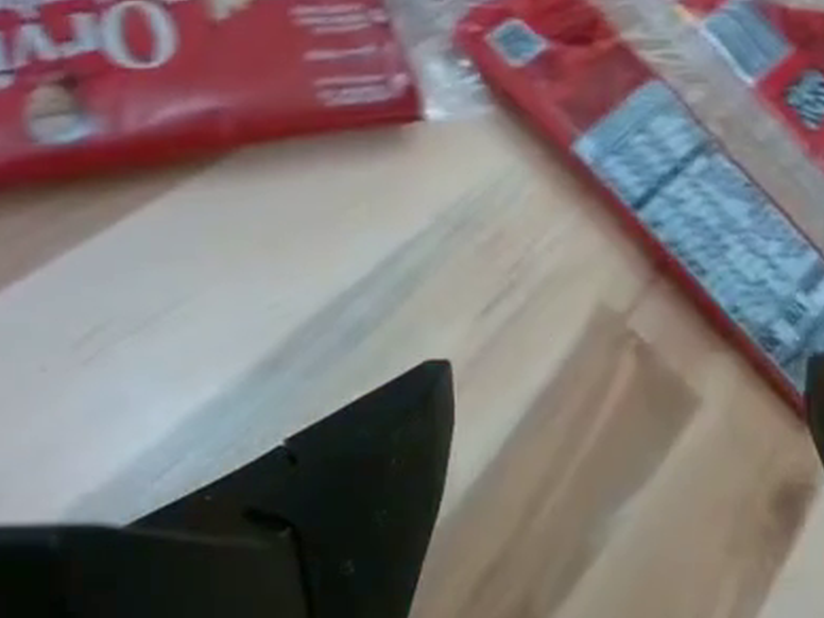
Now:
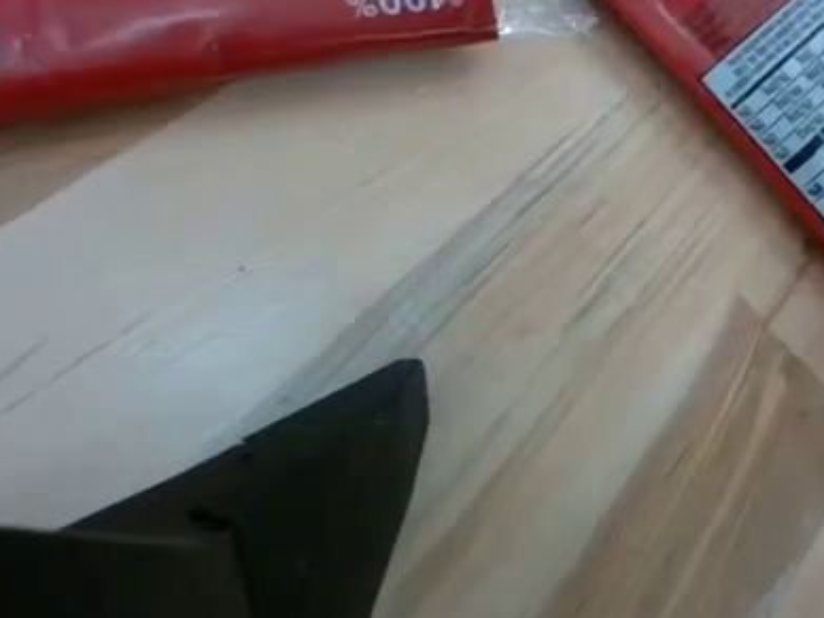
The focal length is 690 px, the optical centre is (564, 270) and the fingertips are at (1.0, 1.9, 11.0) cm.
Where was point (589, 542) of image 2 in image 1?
[485, 469]
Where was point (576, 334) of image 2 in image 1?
[480, 325]
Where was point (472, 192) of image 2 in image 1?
[405, 225]
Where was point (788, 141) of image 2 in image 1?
[634, 189]
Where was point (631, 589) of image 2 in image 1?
[516, 501]
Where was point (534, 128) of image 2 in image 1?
[450, 180]
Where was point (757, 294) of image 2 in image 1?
[615, 299]
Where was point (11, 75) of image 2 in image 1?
[98, 143]
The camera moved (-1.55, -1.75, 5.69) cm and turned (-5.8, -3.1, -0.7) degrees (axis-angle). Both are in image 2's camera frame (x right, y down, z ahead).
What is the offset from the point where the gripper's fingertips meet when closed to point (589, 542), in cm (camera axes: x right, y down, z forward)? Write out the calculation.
Match in image 1: (485, 469)
Lens distortion: small
With the camera's turn undone = (485, 469) rotated by (5.8, 3.1, 0.7) degrees = (522, 394)
Shift in y = 394 − 542 = -148 px
Pixels from centre = 394 − 270 = 124 px
Depth = (focal length × move down − pixels from centre × move ahead) ÷ shift = (690 × (-1.75) − 124 × 5.69) ÷ (-148) = (-1207.5 − 705.56) ÷ (-148) = -1913.06 ÷ (-148) = 12.9 cm
Right of the camera = (x − centre x) × depth ÷ focal length = (589 − 564) × 12.9 ÷ 690 = 0.5 cm
Down from the camera = (y − centre y) × depth ÷ focal length = (542 − 270) × 12.9 ÷ 690 = 5.1 cm
Offset = (right, down, depth) − fingertips = (0.5, 5.1, 12.9) − (1.0, 1.9, 11.0) = (-0.5, 3.2, 1.9) cm
Would closing now pinch that exact spot? no
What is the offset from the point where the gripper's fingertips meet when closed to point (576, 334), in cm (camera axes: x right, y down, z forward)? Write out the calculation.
Match in image 1: (480, 325)
Lens distortion: small
With the camera's turn undone = (480, 325) rotated by (5.8, 3.1, 0.7) degrees = (518, 254)
Shift in y = 254 − 334 = -80 px
Pixels from centre = 254 − 270 = -16 px
Depth = (focal length × move down − pixels from centre × move ahead) ÷ shift = (690 × (-1.75) − (-16) × 5.69) ÷ (-80) = (-1207.5 − (-91.04)) ÷ (-80) = -1116.46 ÷ (-80) = 14.0 cm
Right of the camera = (x − centre x) × depth ÷ focal length = (576 − 564) × 14.0 ÷ 690 = 0.2 cm
Down from the camera = (y − centre y) × depth ÷ focal length = (334 − 270) × 14.0 ÷ 690 = 1.3 cm
Offset = (right, down, depth) − fingertips = (0.2, 1.3, 14.0) − (1.0, 1.9, 11.0) = (-0.8, -0.6, 3.0) cm
Would closing now pinch that exact spot? no
